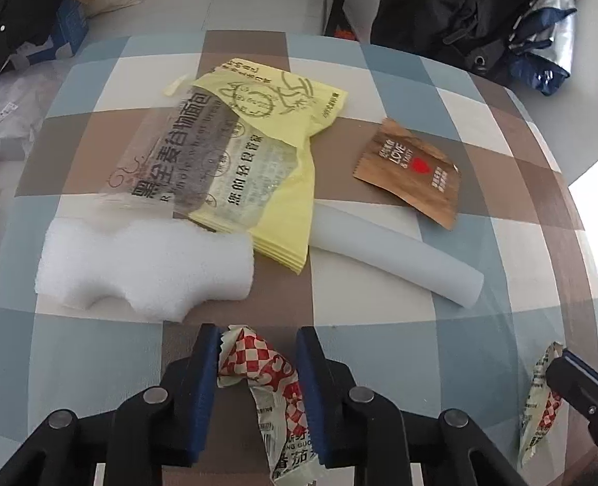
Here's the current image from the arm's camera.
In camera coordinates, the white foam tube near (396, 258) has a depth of 14 centimeters.
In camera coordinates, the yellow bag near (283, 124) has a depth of 16 centimeters.
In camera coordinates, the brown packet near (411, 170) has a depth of 17 centimeters.
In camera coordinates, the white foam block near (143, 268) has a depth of 10 centimeters.
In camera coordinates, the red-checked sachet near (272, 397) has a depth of 11 centimeters.
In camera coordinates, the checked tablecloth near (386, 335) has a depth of 14 centimeters.
